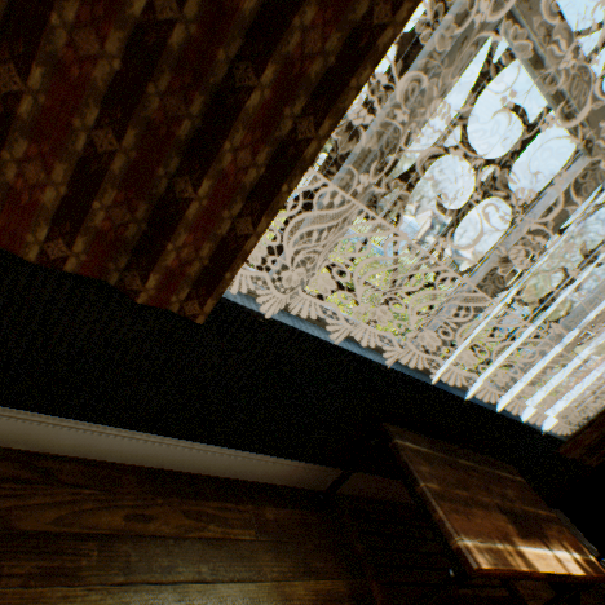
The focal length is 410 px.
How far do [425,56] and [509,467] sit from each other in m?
2.19

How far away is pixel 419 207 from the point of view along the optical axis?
65896 millimetres

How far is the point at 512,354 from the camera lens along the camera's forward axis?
2.76 m

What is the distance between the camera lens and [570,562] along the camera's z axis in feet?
5.94

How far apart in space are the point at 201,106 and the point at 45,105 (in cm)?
30

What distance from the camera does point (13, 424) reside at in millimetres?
1220

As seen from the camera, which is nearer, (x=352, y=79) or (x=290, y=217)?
(x=352, y=79)

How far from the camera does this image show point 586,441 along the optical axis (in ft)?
8.79

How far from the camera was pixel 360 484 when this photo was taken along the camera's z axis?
7.17 feet

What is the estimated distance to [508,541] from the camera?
1.62 metres

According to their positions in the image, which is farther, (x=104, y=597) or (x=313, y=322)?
(x=313, y=322)

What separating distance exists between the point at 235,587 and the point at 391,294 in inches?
55.1

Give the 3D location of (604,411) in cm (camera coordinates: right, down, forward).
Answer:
(181, 66, 257)

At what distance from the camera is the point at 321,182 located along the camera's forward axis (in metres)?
1.60

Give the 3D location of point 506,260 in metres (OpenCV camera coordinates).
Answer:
(0.86, -0.17, 1.84)

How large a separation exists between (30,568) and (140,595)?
0.31 metres

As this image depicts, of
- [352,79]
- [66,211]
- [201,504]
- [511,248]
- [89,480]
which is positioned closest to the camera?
[66,211]

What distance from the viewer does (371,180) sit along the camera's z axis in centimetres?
135

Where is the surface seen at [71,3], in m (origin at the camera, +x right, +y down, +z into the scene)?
(-0.41, -0.52, 0.73)

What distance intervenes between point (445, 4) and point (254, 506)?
197 centimetres

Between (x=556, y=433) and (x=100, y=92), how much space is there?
325 centimetres

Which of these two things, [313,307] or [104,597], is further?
[313,307]

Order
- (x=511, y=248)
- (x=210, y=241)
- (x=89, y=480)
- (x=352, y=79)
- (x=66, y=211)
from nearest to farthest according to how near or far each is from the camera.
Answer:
(x=66, y=211) → (x=352, y=79) → (x=210, y=241) → (x=89, y=480) → (x=511, y=248)
